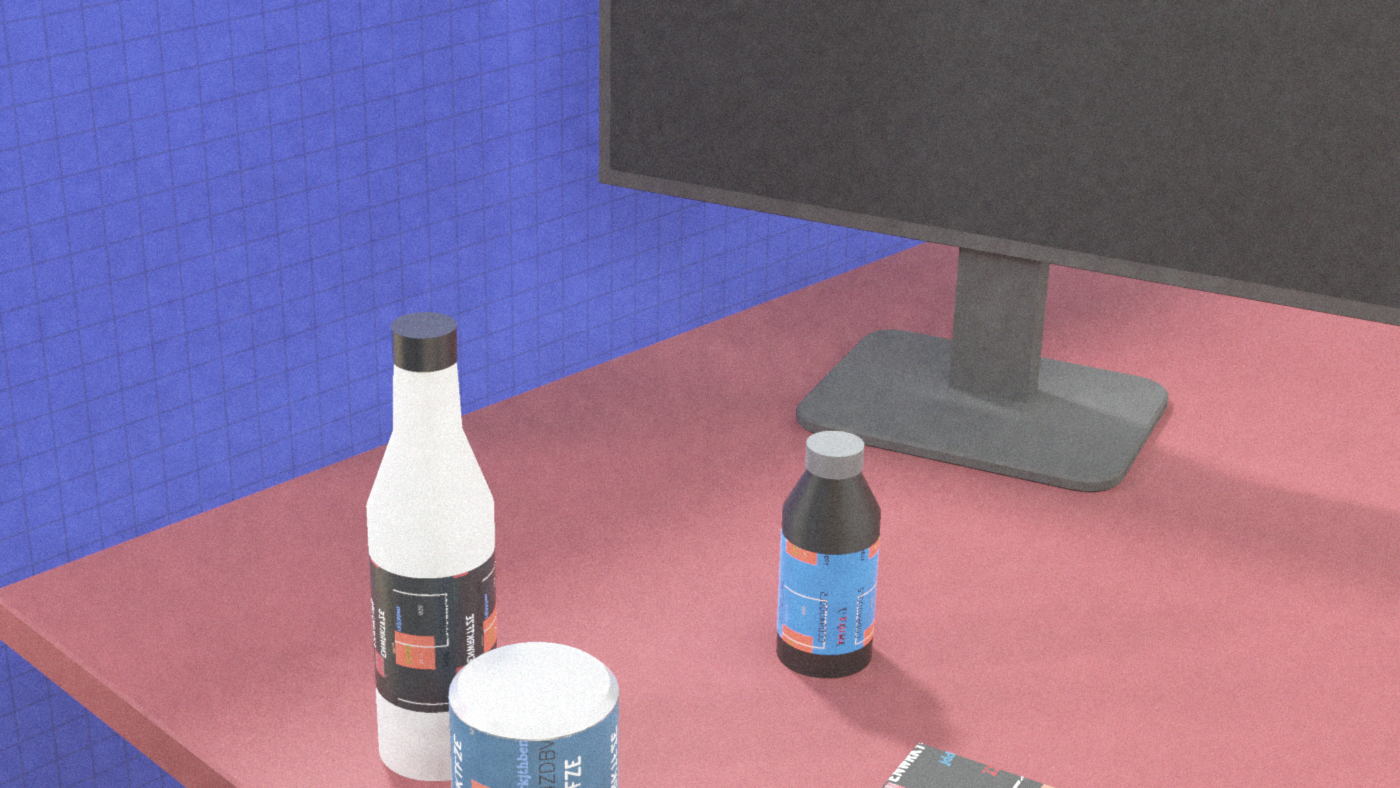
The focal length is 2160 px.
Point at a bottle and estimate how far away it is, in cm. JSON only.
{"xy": [427, 552], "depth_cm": 100.3}
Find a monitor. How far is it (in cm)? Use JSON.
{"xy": [1028, 179], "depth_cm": 136.5}
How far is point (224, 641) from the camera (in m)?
1.169
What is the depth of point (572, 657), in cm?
95.9
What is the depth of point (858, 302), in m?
1.614
